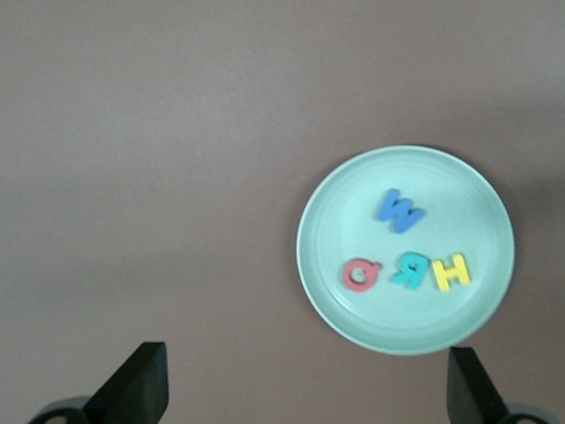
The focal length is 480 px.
The gap between the jaw tips and the green plate at pixel (335,217) is about 30 cm.
